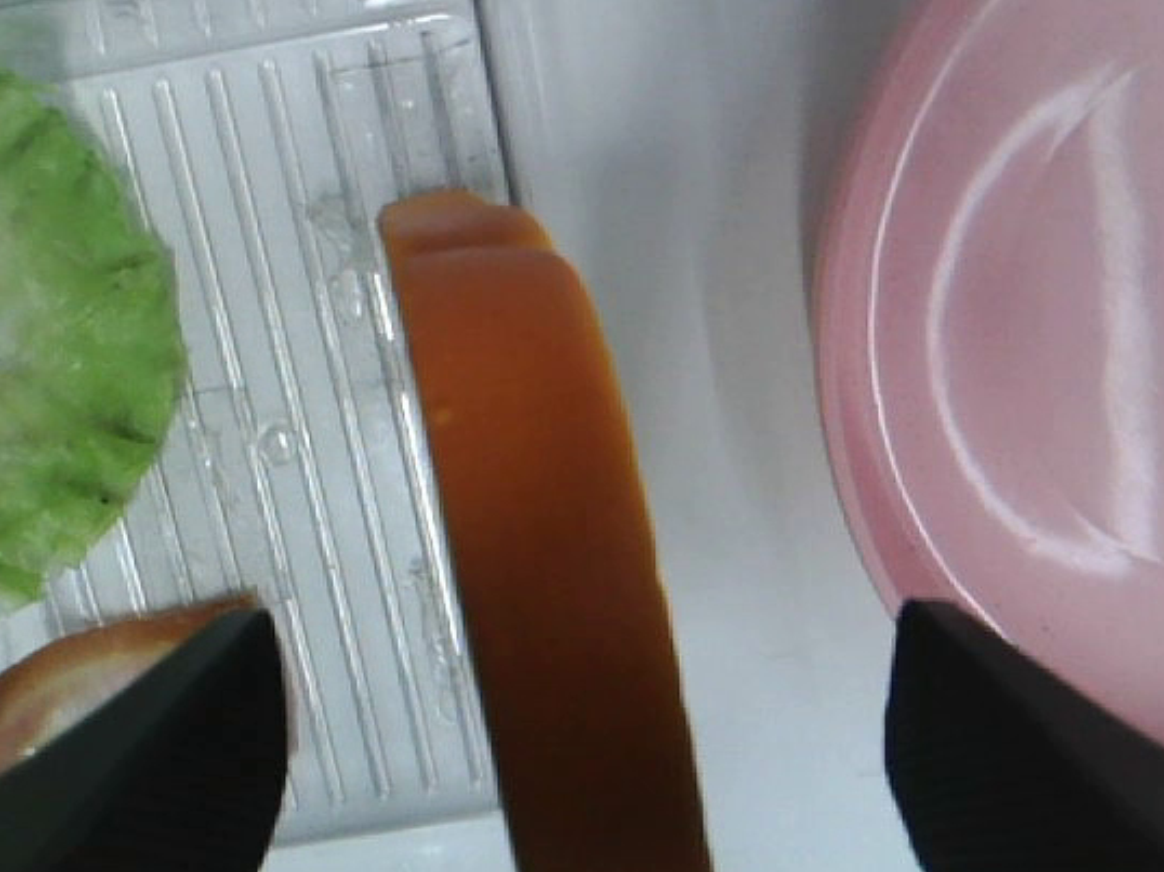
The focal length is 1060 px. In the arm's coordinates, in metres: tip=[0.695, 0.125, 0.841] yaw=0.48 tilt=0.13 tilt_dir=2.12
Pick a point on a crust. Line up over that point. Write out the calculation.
Crust: at (567, 643)
Going straight down, the gripper lands at: (581, 681)
Offset right in the image: about -0.002 m
Offset up in the image: about 0.017 m
Image right, in the arm's axes = (cos(yaw), sin(yaw)) = (cos(0.48), sin(0.48)) = (0.887, 0.462)
Image up, in the arm's axes = (-sin(yaw), cos(yaw)) = (-0.462, 0.887)
Move = offset right * image right + offset up * image up = -0.002 * (0.887, 0.462) + 0.017 * (-0.462, 0.887) = (-0.010, 0.014) m
New position = tip + move = (0.695, 0.125) + (-0.010, 0.014) = (0.685, 0.139) m
Length of the move = sqrt((-0.010)^2 + 0.014^2) = 0.017 m
Lined up already (within 0.02 m)? 0.017 < 0.02, so yes
